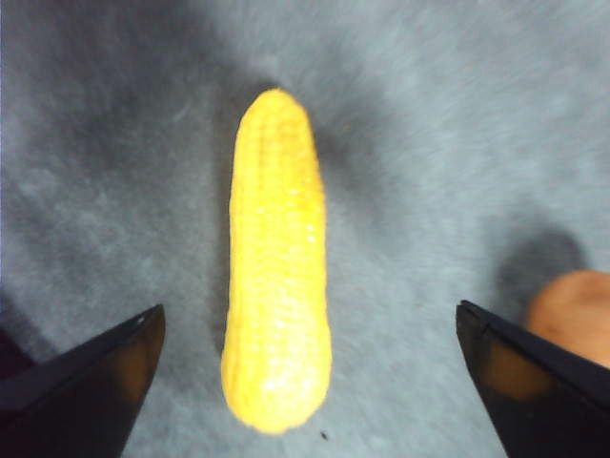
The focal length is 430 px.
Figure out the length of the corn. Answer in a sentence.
End to end, the corn spans about 138mm.
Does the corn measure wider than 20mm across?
yes
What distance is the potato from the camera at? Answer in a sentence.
The potato has a depth from the camera of 179mm.
